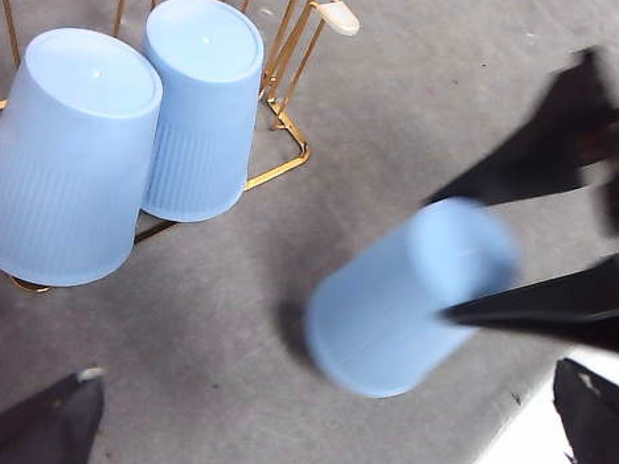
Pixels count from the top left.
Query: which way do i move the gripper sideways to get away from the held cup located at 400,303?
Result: left
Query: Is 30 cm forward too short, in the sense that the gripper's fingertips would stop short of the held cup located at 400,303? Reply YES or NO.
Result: NO
